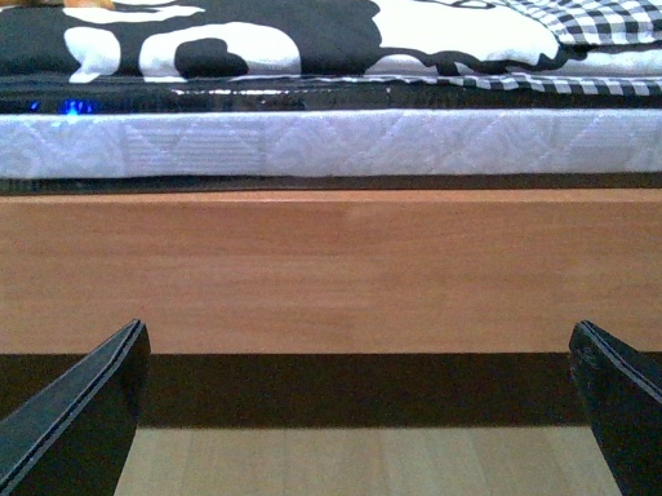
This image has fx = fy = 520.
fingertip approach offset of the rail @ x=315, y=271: 272 millimeters.
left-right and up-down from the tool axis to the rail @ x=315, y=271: Left by 7 millimeters; down by 177 millimeters.
